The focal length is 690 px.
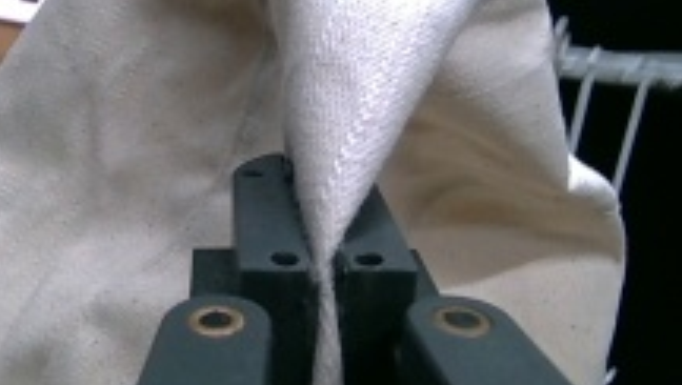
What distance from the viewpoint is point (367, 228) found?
92 mm

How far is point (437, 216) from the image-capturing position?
0.17 m

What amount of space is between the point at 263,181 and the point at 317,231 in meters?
0.02

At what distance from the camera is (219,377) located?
0.208 ft

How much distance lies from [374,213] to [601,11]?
133.8 cm

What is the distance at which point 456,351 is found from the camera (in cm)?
7.1

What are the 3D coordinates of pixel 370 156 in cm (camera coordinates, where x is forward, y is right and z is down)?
(9.7, 0.4, -0.5)

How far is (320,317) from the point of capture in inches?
3.37

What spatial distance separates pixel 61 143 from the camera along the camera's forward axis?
0.508ft

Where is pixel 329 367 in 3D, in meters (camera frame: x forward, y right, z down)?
(0.084, -0.002, 0.021)

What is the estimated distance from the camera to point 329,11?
107 mm

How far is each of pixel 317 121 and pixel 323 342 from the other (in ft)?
0.10

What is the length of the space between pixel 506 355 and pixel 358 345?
1.9cm

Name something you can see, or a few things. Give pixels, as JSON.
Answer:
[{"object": "bag", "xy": [251, 140]}]

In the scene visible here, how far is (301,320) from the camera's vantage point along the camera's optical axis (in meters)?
0.08
